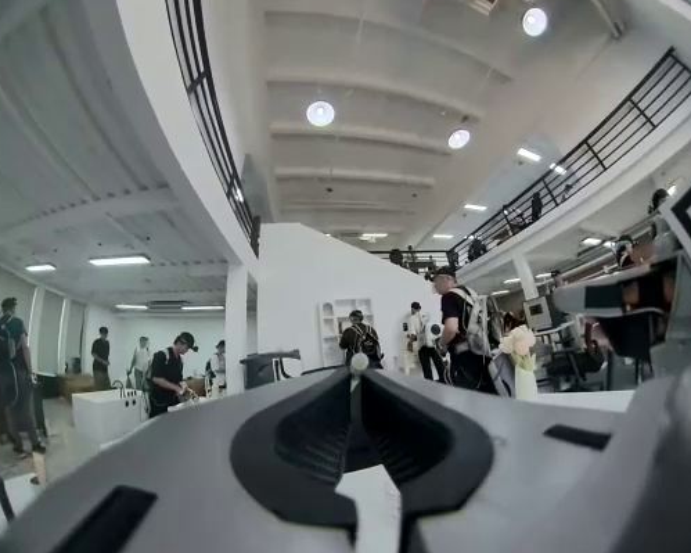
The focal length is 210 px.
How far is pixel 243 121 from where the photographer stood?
3.286 metres

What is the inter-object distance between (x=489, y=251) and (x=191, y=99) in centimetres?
698.9

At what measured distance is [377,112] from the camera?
4.783 m

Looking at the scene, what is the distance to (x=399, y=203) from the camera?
8.465 meters

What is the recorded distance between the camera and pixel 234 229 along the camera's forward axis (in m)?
2.740

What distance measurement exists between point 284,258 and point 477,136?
6.815 meters

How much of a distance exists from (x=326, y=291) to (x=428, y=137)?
19.110 feet

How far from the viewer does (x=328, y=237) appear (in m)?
4.600

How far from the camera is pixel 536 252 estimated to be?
4.488 m

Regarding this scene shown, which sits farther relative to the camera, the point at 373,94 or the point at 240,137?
the point at 373,94

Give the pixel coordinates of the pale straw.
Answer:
(356, 362)

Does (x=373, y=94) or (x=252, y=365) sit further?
(x=373, y=94)

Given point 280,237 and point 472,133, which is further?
point 472,133

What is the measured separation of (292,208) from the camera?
8.087m

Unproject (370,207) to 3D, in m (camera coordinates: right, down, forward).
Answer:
(1.050, -2.951, 8.562)

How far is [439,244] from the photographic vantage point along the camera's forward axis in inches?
422.20

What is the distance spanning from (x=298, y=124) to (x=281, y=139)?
696 millimetres

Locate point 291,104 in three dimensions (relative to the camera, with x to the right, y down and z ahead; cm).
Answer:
(-143.3, -436.5, 432.6)
